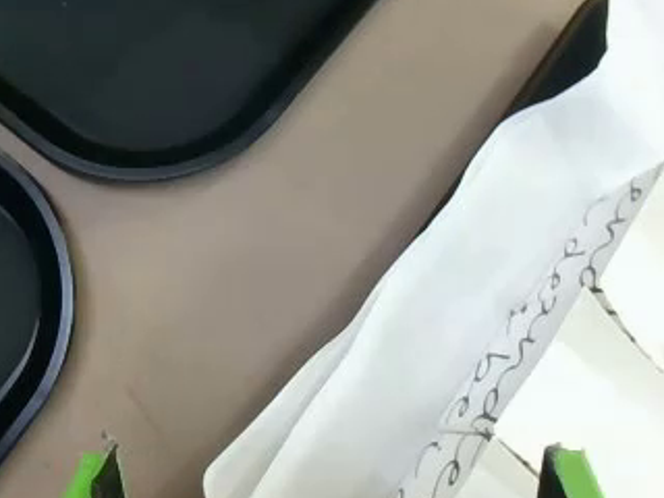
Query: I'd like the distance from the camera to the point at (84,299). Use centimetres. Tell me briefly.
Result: The z-distance from the camera to the point at (84,299) is 24.1 cm.
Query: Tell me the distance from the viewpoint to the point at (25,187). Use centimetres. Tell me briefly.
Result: In this image, the depth of the point at (25,187) is roughly 24.4 cm.
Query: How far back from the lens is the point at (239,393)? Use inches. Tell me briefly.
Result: The point at (239,393) lies at roughly 9.6 in from the camera.
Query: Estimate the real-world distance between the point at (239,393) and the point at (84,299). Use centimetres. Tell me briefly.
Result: The point at (239,393) and the point at (84,299) sit about 6.1 cm from each other.
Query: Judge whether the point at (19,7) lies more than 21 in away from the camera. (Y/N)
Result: N.
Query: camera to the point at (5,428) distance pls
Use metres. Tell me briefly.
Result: The range from the camera to the point at (5,428) is 0.228 m.
